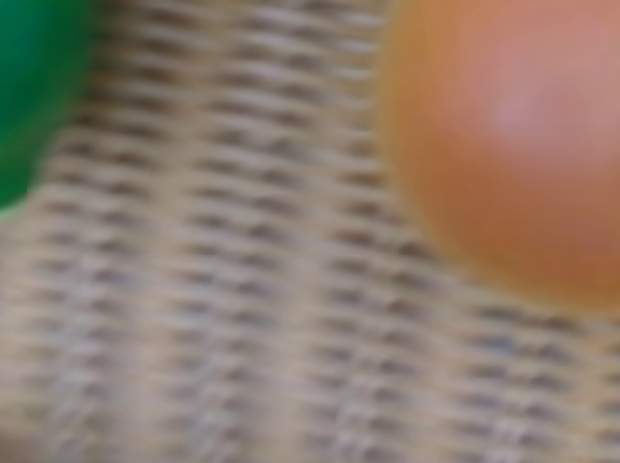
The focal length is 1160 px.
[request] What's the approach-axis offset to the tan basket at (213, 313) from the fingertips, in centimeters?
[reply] I'd say 7.7 cm.
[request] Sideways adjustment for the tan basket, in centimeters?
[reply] From here, 2.6 cm to the left.
